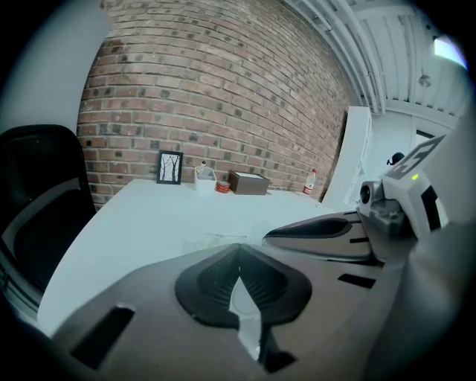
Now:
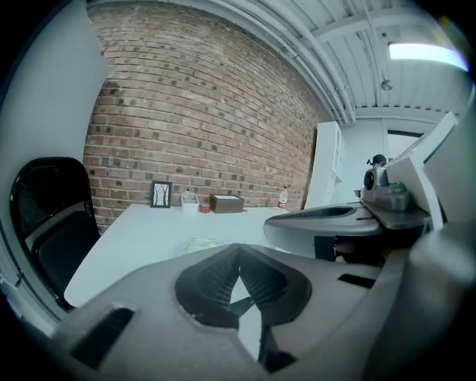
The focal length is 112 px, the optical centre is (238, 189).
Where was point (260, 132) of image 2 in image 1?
[292, 103]
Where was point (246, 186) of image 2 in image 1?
[271, 164]
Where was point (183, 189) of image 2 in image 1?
[197, 162]
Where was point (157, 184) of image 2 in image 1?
[165, 155]
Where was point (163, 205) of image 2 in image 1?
[172, 180]
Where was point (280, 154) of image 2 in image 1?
[309, 132]
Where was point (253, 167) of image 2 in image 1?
[281, 143]
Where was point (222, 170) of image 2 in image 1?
[246, 142]
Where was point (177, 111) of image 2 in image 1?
[194, 66]
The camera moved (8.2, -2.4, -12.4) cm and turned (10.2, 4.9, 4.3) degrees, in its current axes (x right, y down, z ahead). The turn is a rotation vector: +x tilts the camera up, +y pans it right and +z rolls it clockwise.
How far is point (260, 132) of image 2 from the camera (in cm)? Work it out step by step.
In image 1: (292, 103)
Lens distortion: too large to triangulate
Estimated depth ≈ 85.1 cm
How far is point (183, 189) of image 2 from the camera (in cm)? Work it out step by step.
In image 1: (197, 162)
Lens distortion: small
With the camera's turn undone = (197, 162) rotated by (-10.2, -4.9, -4.3) degrees = (186, 185)
Disparity in y = 185 − 189 = -4 px, too small to triangulate
Estimated depth ≈ 65.1 cm
